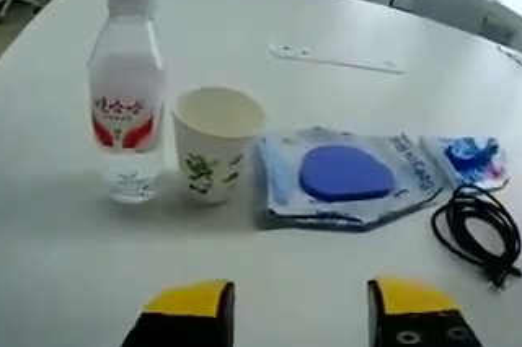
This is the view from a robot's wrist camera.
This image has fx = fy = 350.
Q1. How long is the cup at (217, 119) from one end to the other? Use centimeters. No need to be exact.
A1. 9 centimeters

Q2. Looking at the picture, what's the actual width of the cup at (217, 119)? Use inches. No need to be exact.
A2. 2 inches

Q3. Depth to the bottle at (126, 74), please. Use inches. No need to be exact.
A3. 7 inches

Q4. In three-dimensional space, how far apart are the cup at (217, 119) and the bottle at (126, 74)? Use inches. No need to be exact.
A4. 4 inches

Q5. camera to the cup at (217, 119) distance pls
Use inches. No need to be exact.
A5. 11 inches

